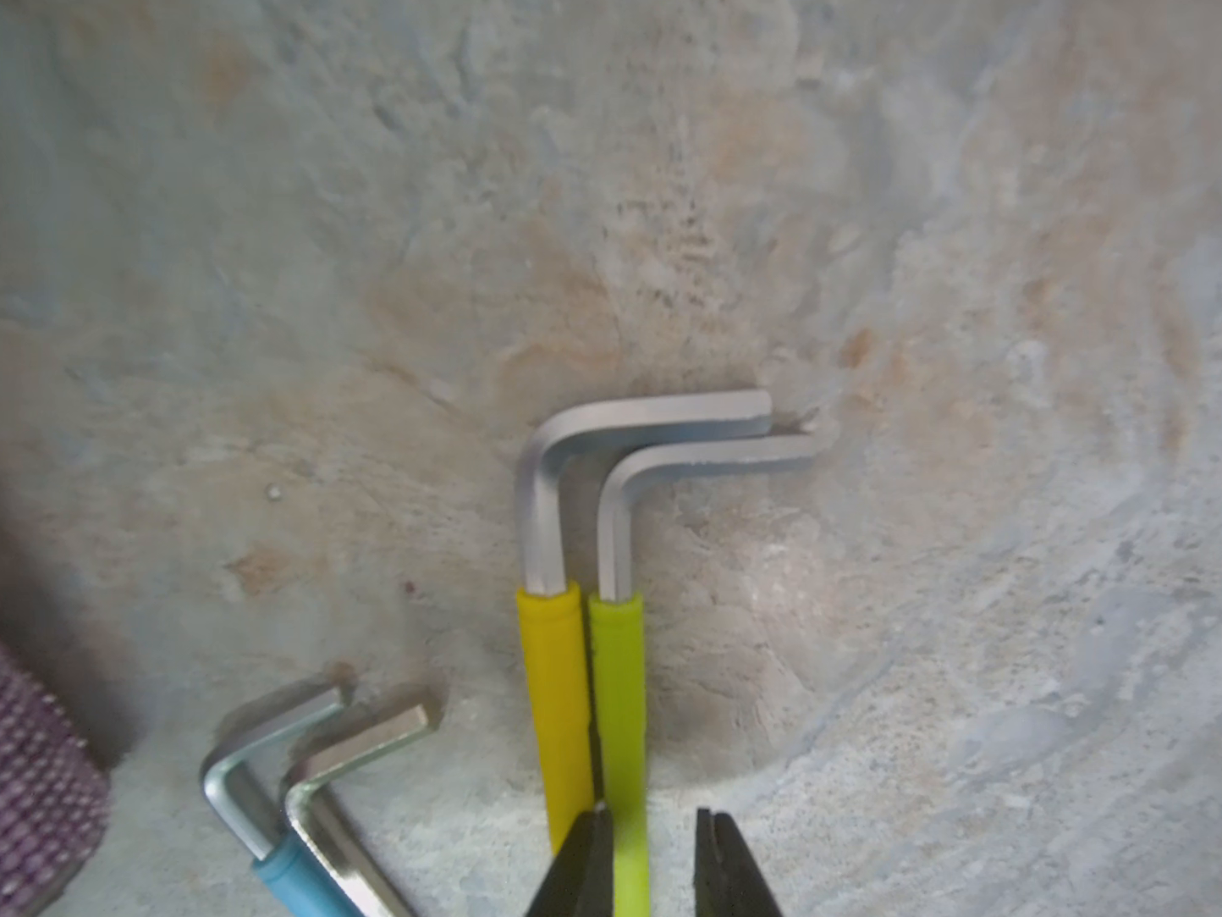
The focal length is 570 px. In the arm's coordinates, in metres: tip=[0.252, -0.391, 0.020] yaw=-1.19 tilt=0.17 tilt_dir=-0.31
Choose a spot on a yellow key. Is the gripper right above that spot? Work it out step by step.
Yellow key: at (558, 681)
Going straight down, the gripper lands at: (659, 785)
Error right in the image ≈ -0.016 m
Error up in the image ≈ 0.028 m
Image right, in the arm's axes = (cos(yaw), sin(yaw)) = (cos(-1.19), sin(-1.19)) = (0.372, -0.928)
Image up, in the arm's axes = (-sin(yaw), cos(yaw)) = (0.928, 0.372)
Move = error right × image right + error up × image up = -0.016 × (0.372, -0.928) + 0.028 × (0.928, 0.372) = (0.020, 0.025) m
Goal = tip + move = (0.252, -0.391) + (0.020, 0.025) = (0.272, -0.366) m
Length of the move = √(0.020² + 0.025²) = 0.032 m
Lined up (within 0.02 m)? 0.032 ≥ 0.02, so no
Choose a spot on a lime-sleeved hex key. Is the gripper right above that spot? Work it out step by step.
Lime-sleeved hex key: at (621, 681)
Going straight down, the gripper lands at: (659, 785)
Error right in the image ≈ -0.007 m
Error up in the image ≈ 0.026 m
Image right, in the arm's axes = (cos(yaw), sin(yaw)) = (cos(-1.19), sin(-1.19)) = (0.372, -0.928)
Image up, in the arm's axes = (-sin(yaw), cos(yaw)) = (0.928, 0.372)
Move = error right × image right + error up × image up = -0.007 × (0.372, -0.928) + 0.026 × (0.928, 0.372) = (0.022, 0.016) m
Goal = tip + move = (0.252, -0.391) + (0.022, 0.016) = (0.274, -0.375) m
Length of the move = √(0.022² + 0.016²) = 0.027 m
Lined up (within 0.02 m)? 0.027 ≥ 0.02, so no
